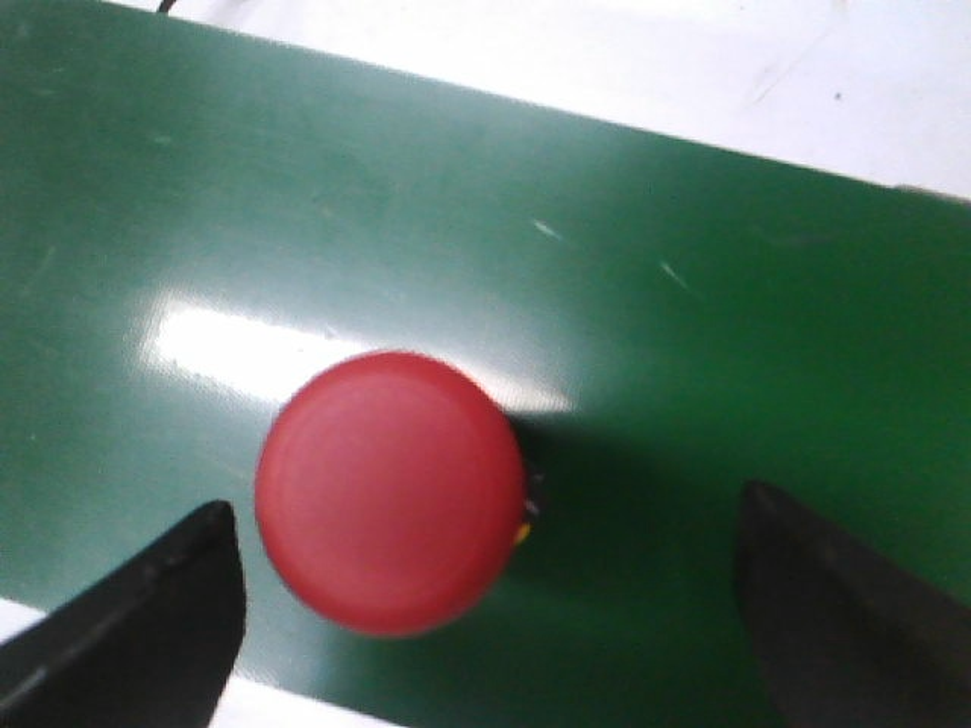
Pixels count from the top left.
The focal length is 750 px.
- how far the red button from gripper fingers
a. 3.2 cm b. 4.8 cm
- a
